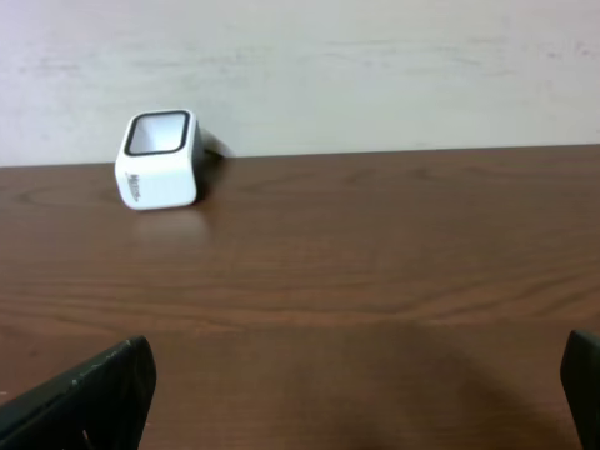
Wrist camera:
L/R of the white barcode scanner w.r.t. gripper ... Left.
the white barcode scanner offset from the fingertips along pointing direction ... 38.5 cm.
